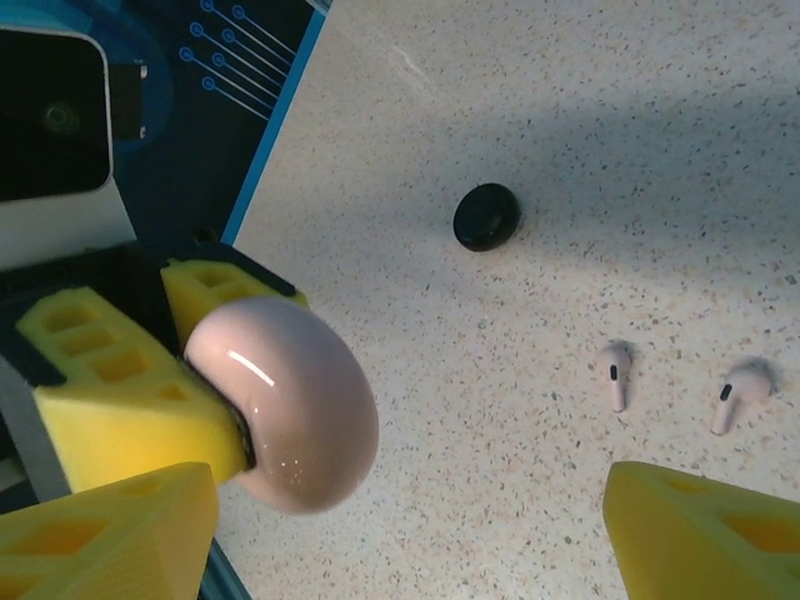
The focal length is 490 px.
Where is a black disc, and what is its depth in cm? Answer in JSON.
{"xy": [486, 215], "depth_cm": 33.1}
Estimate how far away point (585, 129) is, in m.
0.32
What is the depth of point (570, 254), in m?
0.30
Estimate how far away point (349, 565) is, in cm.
34.5
